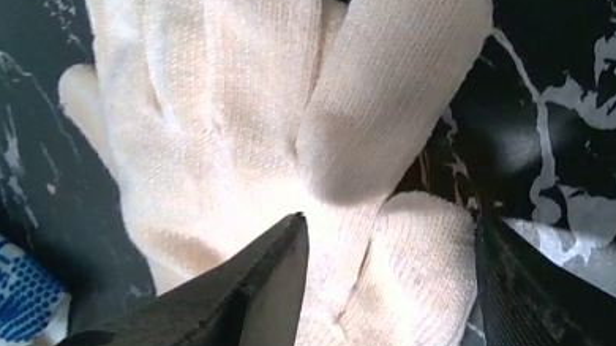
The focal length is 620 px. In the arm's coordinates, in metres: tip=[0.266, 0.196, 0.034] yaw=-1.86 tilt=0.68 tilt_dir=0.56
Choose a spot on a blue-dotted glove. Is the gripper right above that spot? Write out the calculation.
Blue-dotted glove: pixel (16, 307)
Going straight down, the gripper lands at: (403, 219)
Gap right in the image ≈ -0.205 m
Gap up in the image ≈ -0.110 m
Image right, in the arm's axes = (cos(yaw), sin(yaw)) = (cos(-1.86), sin(-1.86)) = (-0.285, -0.958)
Image up, in the arm's axes = (-sin(yaw), cos(yaw)) = (0.958, -0.285)
Move = gap right · image right + gap up · image up = -0.205 · (-0.285, -0.958) + (-0.110) · (0.958, -0.285) = (-0.047, 0.228) m
New position = tip + move = (0.266, 0.196) + (-0.047, 0.228) = (0.219, 0.424) m
Distance to move = √((-0.047)² + 0.228²) = 0.233 m
Lined up (within 0.02 m)? 0.233 ≥ 0.02, so no
